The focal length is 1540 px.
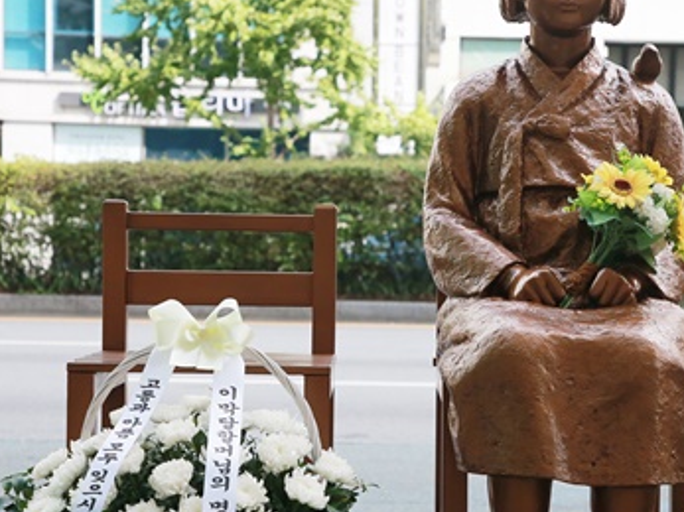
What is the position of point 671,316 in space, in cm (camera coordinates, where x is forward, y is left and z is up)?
(392, -85, -15)

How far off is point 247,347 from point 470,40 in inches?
879

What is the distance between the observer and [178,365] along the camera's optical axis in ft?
12.1

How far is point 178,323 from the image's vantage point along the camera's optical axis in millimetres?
3663

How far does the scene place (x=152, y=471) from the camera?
3.57m

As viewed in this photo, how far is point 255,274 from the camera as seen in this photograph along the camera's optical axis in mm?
4491

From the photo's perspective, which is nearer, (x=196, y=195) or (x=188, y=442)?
(x=188, y=442)

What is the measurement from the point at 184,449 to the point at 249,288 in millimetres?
845

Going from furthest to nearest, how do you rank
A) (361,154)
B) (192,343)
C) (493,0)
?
(493,0) > (361,154) > (192,343)

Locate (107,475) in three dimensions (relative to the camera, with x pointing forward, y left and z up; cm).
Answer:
(346, 52, -49)

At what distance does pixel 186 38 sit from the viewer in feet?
69.4

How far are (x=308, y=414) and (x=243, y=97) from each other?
24.9 metres

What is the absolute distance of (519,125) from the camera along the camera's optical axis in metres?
4.30

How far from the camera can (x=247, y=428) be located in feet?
12.6

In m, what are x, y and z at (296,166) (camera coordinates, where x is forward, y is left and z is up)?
(17.50, 0.51, 1.01)

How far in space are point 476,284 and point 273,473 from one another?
2.80 feet

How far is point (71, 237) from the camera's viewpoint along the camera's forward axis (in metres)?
17.8

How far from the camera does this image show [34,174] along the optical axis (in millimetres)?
17815

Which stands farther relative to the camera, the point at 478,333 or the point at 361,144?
the point at 361,144

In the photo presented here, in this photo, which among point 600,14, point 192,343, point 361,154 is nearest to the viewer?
point 192,343

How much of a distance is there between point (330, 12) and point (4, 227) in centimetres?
524

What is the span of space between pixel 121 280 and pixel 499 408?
1.31 meters

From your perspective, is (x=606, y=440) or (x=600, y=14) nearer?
(x=606, y=440)
